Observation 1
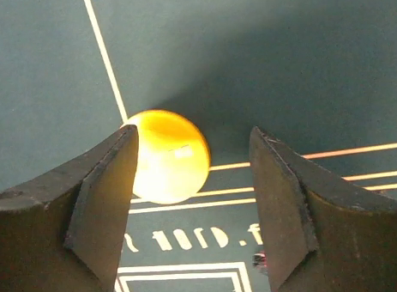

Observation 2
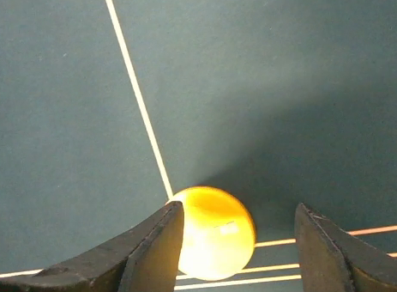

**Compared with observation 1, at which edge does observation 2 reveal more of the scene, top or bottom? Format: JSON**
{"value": "top"}

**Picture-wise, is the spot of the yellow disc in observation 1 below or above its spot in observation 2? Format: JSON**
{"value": "above"}

